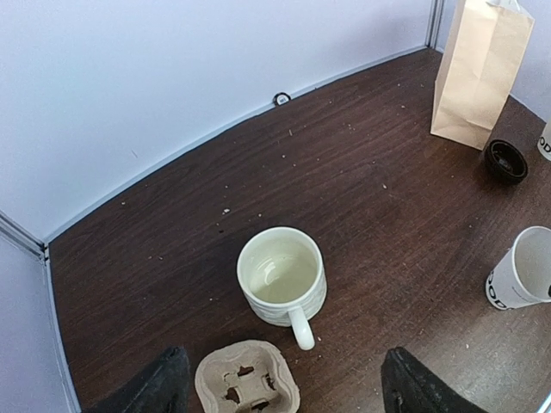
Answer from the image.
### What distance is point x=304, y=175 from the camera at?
46.8 cm

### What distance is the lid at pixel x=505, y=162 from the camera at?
42.0 cm

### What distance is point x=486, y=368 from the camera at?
27.2 cm

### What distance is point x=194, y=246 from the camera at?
42.1 cm

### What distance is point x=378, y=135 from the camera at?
50.0 cm

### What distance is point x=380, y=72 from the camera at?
61.9 cm

